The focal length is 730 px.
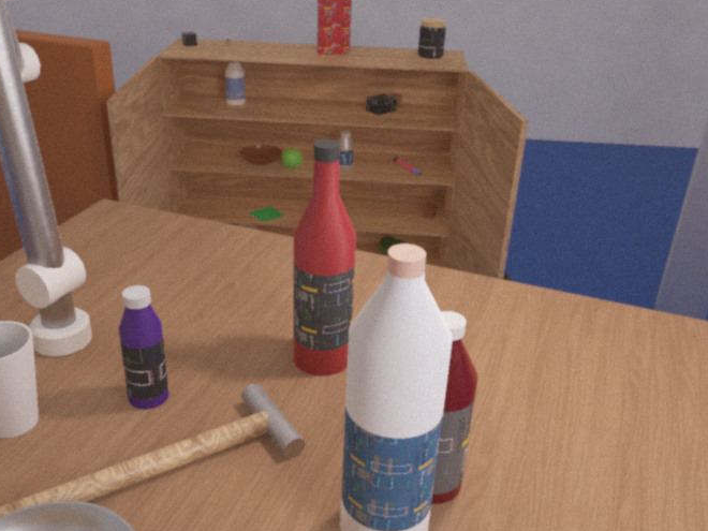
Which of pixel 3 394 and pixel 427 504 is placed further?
pixel 3 394

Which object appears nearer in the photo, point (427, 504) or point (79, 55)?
point (427, 504)

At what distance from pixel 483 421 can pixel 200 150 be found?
1.67 m

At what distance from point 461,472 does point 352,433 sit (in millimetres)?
174

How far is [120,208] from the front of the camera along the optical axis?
1362mm

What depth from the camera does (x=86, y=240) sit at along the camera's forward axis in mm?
1245

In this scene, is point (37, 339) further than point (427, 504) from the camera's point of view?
Yes

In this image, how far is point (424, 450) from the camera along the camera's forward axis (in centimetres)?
64.6

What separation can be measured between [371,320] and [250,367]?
1.300 feet

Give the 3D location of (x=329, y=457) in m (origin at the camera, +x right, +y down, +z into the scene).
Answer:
(-0.027, 0.214, 0.821)

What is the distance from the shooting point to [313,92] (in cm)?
228.5

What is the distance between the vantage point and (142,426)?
2.792ft

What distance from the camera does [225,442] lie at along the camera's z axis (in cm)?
81.1

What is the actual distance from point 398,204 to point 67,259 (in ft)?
5.23

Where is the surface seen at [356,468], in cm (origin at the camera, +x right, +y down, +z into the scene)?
(0.2, 18.3, 66.4)

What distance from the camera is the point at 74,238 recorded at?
4.103ft

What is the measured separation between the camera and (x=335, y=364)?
0.94 metres
